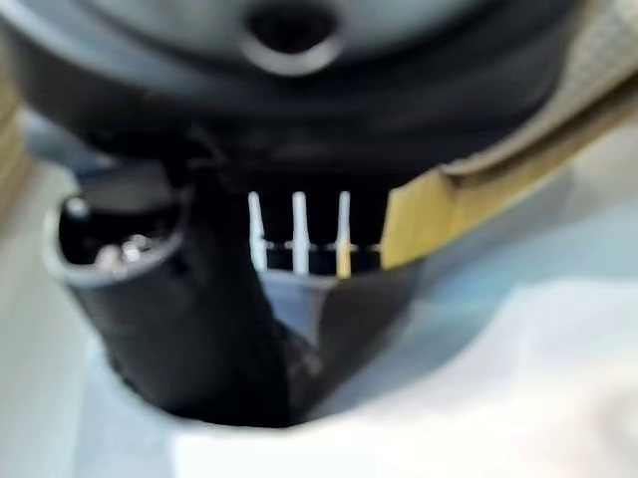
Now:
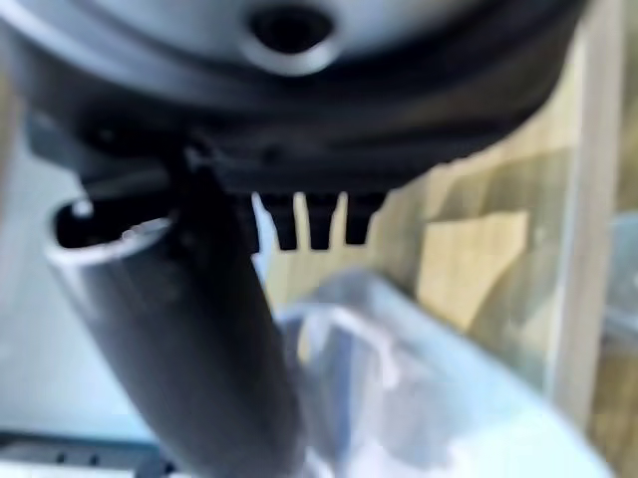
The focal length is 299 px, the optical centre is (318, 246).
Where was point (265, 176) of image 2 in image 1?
on the gripper
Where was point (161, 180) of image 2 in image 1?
on the gripper
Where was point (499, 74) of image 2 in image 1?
on the gripper
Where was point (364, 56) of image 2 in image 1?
on the gripper
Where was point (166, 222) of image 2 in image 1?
on the gripper
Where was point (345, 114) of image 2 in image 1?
on the gripper
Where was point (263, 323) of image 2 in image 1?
on the gripper
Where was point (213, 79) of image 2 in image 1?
on the gripper
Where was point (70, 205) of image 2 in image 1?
on the gripper
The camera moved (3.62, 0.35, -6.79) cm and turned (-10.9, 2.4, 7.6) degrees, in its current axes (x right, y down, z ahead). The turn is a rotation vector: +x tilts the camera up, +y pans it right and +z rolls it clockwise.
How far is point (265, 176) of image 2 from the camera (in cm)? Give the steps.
In image 1: it moves with the camera, so can't triangulate
Estimated depth ≈ 6.7 cm
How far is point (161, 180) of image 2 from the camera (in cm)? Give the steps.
In image 1: it moves with the camera, so can't triangulate
Estimated depth ≈ 6.2 cm
